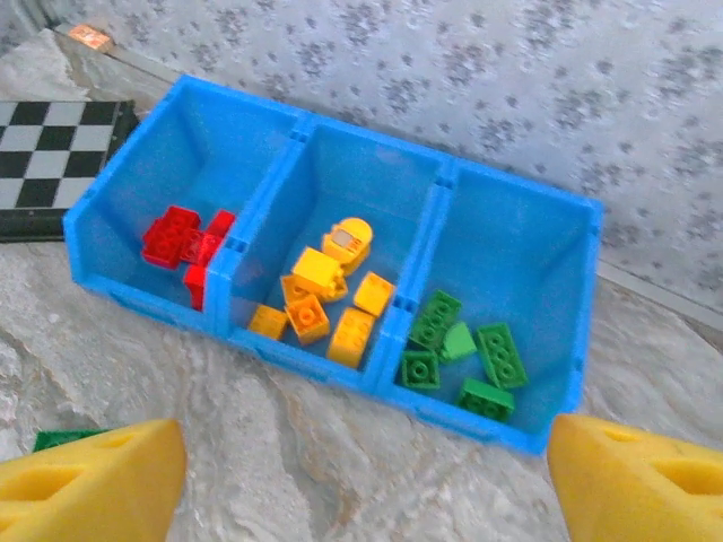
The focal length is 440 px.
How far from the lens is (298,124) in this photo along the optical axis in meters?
0.449

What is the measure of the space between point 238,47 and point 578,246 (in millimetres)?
469

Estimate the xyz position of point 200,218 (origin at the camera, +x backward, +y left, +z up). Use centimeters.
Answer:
(-52.0, 19.2, 6.3)

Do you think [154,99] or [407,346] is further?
[154,99]

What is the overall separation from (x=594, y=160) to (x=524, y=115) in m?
0.085

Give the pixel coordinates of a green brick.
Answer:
(62, 438)

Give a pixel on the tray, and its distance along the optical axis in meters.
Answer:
[514, 184], 0.427 meters

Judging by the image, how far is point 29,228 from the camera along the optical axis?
0.476 meters

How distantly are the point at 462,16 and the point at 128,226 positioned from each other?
387mm

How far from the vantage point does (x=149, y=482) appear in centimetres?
8.0

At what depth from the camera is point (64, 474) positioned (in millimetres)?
71

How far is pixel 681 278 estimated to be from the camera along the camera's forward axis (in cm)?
51.0

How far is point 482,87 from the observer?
1.447 feet

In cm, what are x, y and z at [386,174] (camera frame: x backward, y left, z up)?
(-47.8, -2.6, 10.5)

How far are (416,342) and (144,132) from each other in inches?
13.46

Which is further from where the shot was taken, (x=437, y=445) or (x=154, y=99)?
(x=154, y=99)

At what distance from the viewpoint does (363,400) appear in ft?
1.434

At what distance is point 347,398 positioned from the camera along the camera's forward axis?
43.8 cm

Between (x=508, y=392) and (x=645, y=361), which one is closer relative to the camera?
(x=508, y=392)
